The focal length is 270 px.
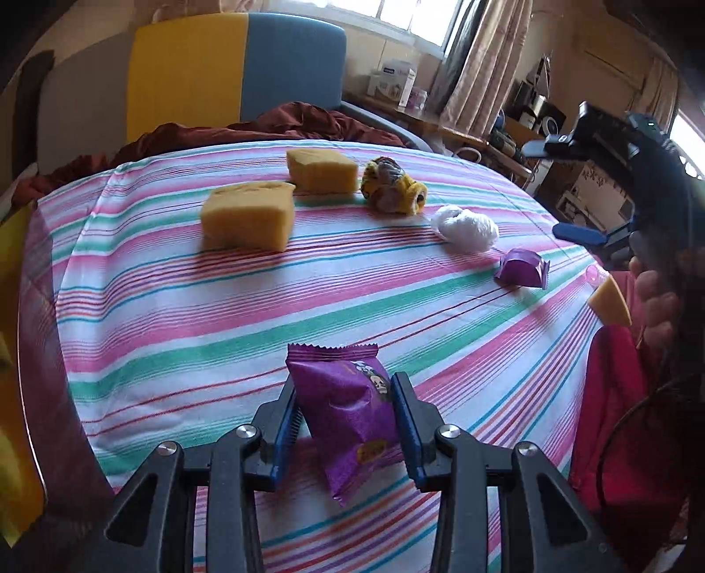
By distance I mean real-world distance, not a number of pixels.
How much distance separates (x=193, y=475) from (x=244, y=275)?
0.13m

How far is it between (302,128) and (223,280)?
52.1 centimetres

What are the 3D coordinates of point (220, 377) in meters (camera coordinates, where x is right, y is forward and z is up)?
(-0.062, 0.121, -0.035)

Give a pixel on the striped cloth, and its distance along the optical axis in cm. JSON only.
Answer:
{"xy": [176, 335], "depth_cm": 12.7}

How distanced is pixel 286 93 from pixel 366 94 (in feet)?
1.95

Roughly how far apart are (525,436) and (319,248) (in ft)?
0.67

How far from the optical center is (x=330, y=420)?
0.09 m

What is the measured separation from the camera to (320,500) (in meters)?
0.09

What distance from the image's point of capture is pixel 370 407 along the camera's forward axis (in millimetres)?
93

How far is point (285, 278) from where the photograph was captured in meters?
0.18

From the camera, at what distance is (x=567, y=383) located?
0.17 m

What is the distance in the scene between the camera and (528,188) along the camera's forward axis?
173.4 centimetres

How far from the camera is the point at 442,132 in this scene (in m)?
0.86

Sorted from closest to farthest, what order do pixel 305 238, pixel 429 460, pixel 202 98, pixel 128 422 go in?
pixel 429 460 < pixel 128 422 < pixel 305 238 < pixel 202 98

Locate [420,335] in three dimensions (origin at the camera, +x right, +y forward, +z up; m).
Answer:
(0.048, 0.172, -0.019)

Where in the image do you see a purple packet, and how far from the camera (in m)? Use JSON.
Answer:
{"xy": [348, 414], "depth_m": 0.089}

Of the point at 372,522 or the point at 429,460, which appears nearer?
the point at 429,460

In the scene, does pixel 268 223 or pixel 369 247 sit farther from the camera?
pixel 369 247

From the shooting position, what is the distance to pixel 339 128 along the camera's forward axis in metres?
0.58
